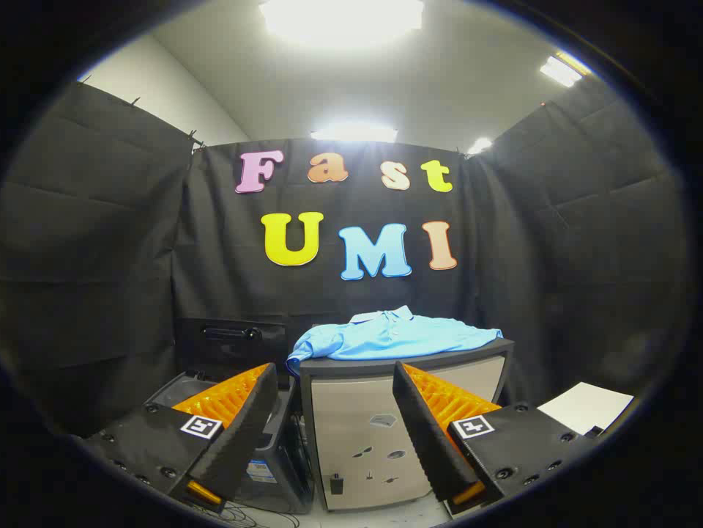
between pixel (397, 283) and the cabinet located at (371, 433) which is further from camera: Pixel (397, 283)
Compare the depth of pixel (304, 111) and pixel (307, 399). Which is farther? Pixel (304, 111)
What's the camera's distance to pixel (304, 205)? 1.238 metres
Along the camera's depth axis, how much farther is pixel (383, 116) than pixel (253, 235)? 1.225 metres
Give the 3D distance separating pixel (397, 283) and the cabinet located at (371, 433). 0.901 metres
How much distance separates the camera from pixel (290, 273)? 1.171 metres
